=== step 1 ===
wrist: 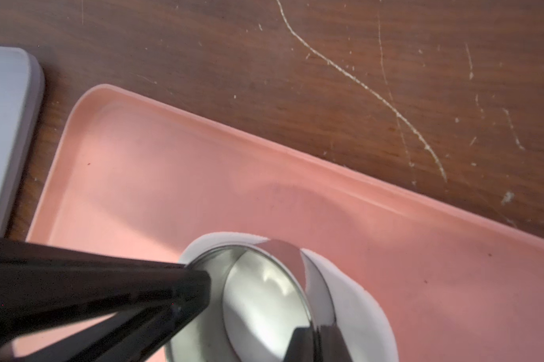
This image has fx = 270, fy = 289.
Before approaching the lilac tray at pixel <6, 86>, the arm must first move 27.6 cm left and 6.0 cm up.
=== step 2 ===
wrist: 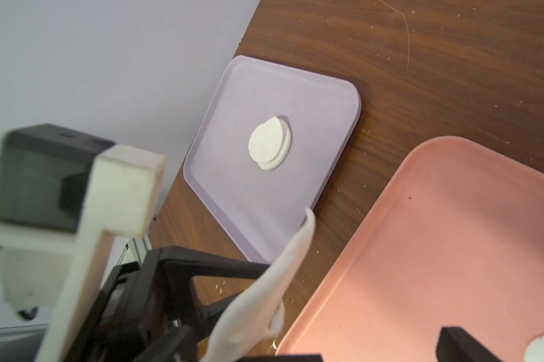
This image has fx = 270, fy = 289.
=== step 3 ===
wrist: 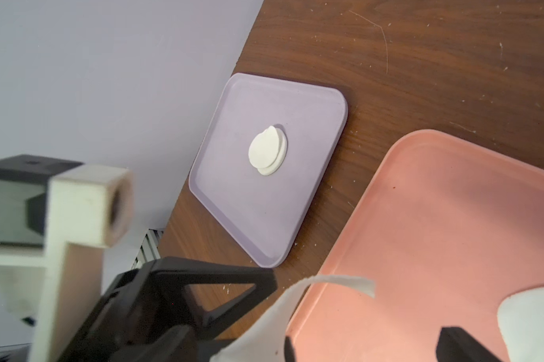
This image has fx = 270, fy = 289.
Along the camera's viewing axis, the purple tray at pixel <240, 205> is 40.6 cm out.
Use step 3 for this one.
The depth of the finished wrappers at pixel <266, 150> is 38.6 cm.
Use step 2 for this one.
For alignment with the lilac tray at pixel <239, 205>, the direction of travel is left.
